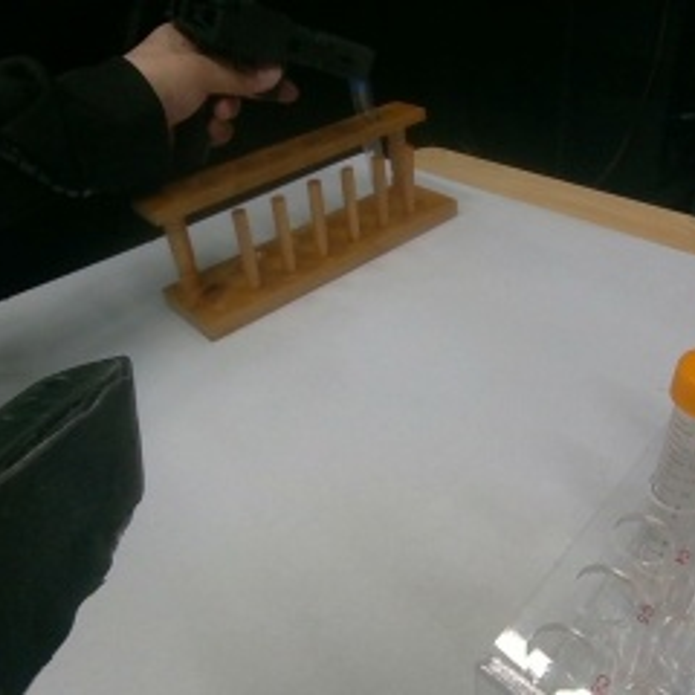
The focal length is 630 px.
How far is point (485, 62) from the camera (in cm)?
154.4
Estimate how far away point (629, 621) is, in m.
0.17
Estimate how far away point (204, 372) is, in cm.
39.3
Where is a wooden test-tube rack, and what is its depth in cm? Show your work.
Position in the image: (224, 296)
Edge pixels: (271, 150), (327, 280)
Apparent size = sqrt((327 - 271)**2 + (280 - 150)**2) = 142 px
Actual size ~ 9.8 cm
Distance from the camera = focal length * actual size / apparent size = 630 * 9.8 / 142 = 43.5 cm
